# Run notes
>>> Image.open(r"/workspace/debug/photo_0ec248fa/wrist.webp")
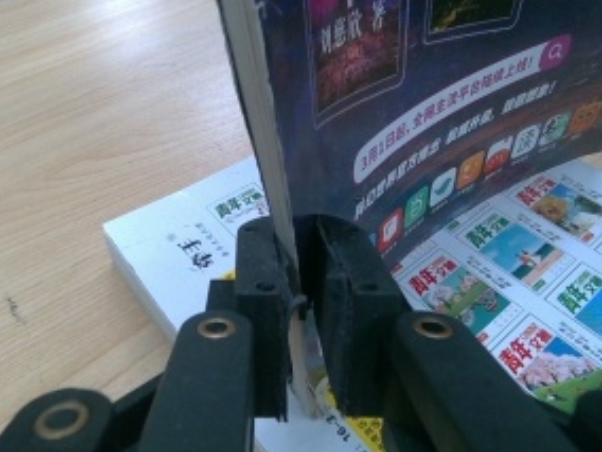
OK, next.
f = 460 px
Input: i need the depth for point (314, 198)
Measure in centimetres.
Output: about 9.4 cm
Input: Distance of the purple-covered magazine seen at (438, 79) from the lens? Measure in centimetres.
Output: about 11.2 cm
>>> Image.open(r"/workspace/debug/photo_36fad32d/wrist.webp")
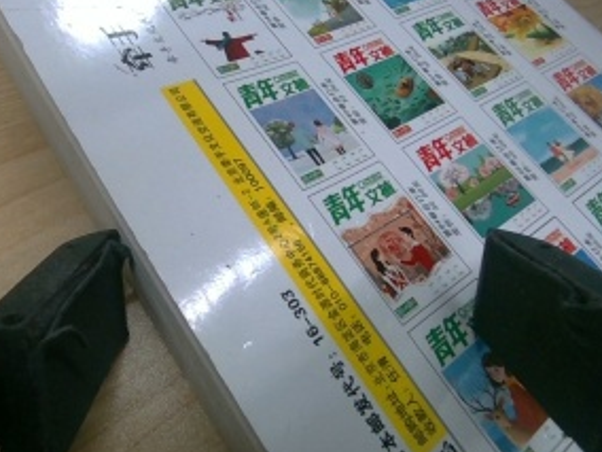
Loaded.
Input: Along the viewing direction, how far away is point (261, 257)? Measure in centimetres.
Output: about 9.3 cm
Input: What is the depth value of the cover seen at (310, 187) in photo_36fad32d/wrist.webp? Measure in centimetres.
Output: about 10.7 cm
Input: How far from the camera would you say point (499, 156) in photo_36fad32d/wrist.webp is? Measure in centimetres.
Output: about 13.3 cm
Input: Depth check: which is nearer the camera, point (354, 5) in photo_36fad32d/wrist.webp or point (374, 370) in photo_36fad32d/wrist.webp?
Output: point (374, 370) in photo_36fad32d/wrist.webp
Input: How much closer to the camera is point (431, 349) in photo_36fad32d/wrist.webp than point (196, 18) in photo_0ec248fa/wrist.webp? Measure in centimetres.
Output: 23.7 cm
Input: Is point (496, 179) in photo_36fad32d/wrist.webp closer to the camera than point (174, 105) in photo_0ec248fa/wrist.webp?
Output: yes
